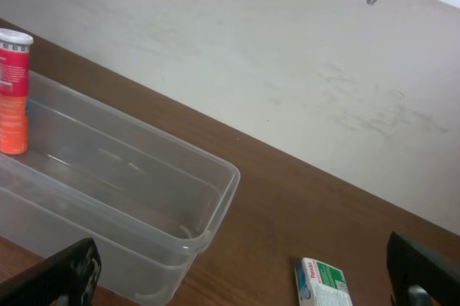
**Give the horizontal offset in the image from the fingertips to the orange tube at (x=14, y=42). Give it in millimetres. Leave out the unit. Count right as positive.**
-217

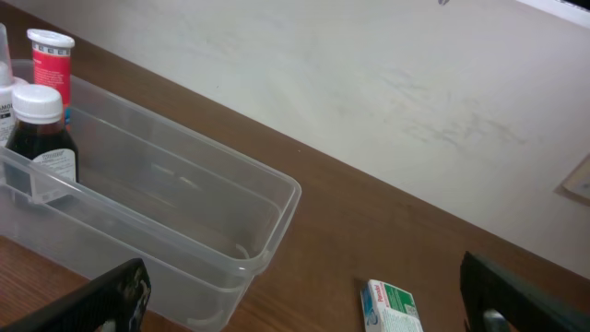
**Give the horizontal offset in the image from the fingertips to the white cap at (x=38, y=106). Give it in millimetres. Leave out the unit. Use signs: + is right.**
-209

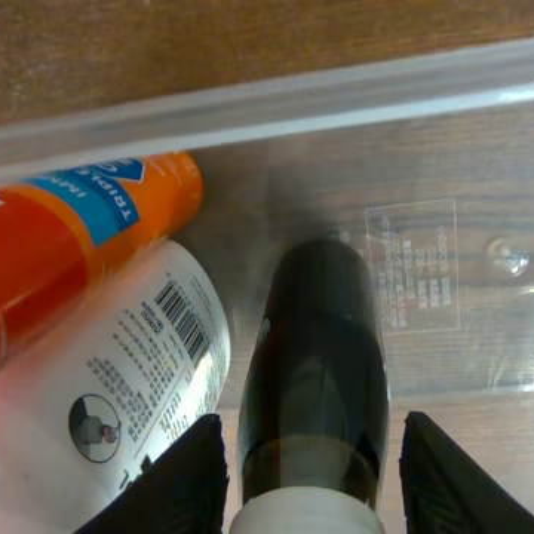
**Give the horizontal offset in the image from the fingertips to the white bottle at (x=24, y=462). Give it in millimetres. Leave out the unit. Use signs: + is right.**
-49

